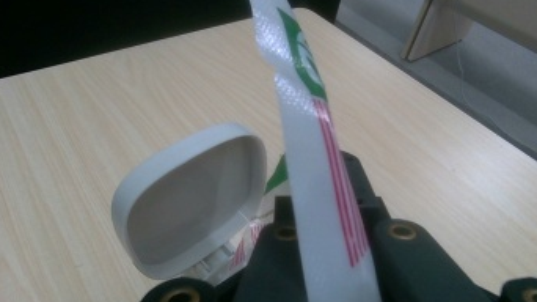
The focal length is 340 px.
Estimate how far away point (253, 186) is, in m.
0.190
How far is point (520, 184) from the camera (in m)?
0.405
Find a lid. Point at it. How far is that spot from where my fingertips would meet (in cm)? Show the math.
Where the fingertips would meet: at (318, 172), depth ~ 11.2 cm
Lid: at (193, 198), depth ~ 15.3 cm
Forward = object depth - fingertip depth = 15.3 - 11.2 = 4.1 cm
Right of the fingertips ~ -5.3 cm
Down from the fingertips ~ 1.4 cm
Total distance = sqrt(forward**2 + right**2 + down**2) = sqrt(4.1**2 + (-5.3)**2 + 1.4**2) = 6.8 cm
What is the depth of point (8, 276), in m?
0.259
